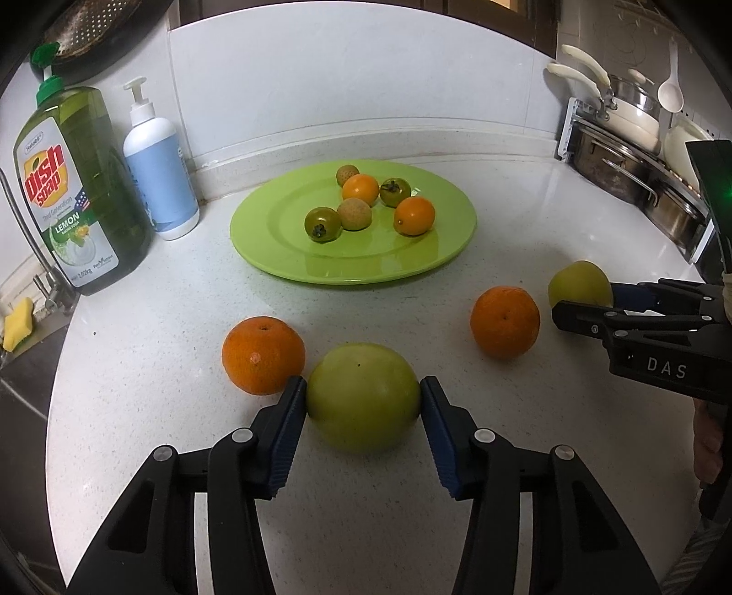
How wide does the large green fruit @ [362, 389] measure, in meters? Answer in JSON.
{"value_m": 0.043}

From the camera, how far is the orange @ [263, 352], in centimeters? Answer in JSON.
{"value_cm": 12.1}

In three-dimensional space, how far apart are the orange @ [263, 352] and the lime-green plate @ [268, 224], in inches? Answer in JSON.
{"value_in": 6.0}

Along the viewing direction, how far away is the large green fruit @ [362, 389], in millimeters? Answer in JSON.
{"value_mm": 97}

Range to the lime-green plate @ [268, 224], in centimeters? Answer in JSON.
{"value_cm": 23.2}

